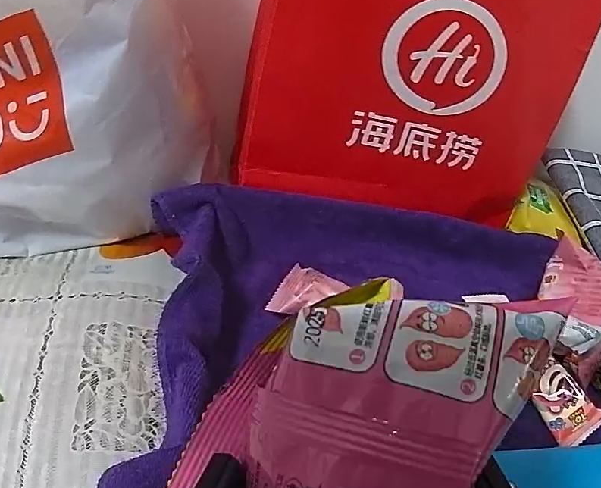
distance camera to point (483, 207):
34.9 centimetres
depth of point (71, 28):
19.5 centimetres
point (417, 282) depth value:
32.0 centimetres
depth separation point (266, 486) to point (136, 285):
17.7 centimetres
